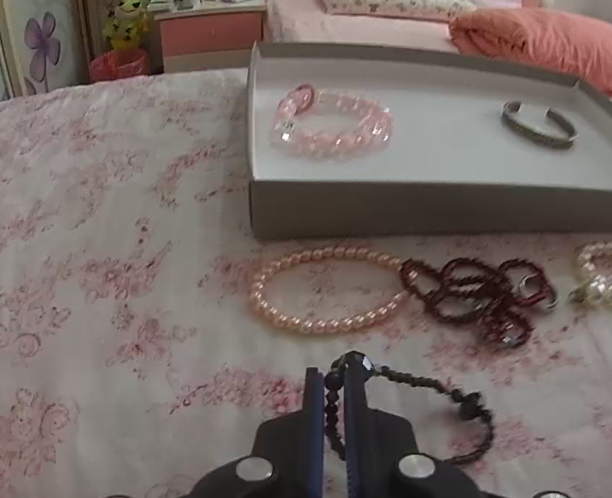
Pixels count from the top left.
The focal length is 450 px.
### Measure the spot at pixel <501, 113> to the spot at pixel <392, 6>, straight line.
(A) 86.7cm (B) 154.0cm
B

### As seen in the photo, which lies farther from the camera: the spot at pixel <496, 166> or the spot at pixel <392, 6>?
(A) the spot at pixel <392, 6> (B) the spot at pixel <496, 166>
A

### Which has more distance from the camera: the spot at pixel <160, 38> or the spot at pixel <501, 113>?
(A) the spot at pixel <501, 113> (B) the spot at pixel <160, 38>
B

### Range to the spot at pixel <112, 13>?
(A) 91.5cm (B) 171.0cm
B

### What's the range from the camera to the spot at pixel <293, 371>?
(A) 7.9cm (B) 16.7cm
B

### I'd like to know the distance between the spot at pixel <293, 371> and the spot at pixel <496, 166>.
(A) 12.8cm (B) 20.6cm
B

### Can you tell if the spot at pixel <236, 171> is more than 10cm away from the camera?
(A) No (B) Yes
B

